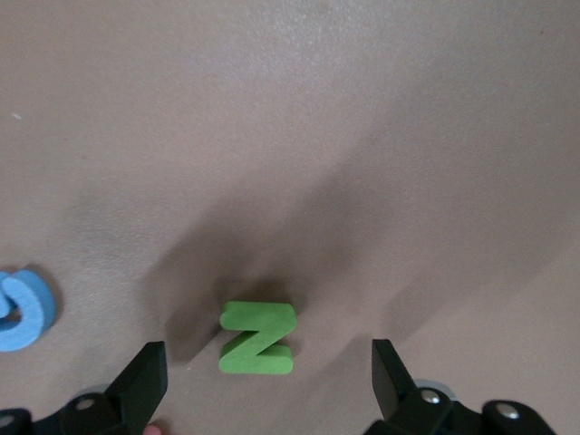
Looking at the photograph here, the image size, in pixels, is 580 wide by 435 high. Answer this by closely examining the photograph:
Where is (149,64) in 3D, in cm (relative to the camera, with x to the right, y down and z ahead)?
(-5.2, -5.6, 12.6)

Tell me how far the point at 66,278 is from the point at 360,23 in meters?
0.15

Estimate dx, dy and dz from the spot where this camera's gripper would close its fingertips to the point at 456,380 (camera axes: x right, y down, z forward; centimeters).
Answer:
(8.9, 1.7, 0.1)

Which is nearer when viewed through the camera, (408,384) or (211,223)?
(408,384)

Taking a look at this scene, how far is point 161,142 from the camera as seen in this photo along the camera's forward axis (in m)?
0.13

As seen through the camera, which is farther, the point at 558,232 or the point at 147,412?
the point at 558,232

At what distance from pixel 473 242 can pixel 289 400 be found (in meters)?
0.11

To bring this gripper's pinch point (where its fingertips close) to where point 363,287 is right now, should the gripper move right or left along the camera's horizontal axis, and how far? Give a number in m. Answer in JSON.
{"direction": "right", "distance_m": 0.042}

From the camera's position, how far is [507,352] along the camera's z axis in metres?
0.16

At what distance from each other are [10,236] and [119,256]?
4.1 cm

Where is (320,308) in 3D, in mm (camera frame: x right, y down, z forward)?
(12, 39, 151)

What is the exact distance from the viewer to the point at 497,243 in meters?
0.15

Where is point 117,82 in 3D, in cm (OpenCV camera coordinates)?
(-6.3, -5.0, 12.6)

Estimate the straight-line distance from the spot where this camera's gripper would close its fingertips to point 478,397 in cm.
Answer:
10.5

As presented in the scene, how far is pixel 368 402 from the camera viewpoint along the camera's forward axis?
16.4 centimetres

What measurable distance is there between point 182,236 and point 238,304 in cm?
3.6

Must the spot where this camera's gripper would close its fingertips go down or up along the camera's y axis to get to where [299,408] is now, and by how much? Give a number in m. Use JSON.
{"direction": "down", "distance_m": 0.028}

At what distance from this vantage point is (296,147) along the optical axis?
0.14 m

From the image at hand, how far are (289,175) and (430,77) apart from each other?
0.217ft

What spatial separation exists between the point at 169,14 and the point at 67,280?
0.11 meters

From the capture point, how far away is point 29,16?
12.0 cm

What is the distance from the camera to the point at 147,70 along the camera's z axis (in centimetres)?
12.6

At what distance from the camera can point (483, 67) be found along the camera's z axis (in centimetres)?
13.5

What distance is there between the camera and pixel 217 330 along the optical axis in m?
0.15
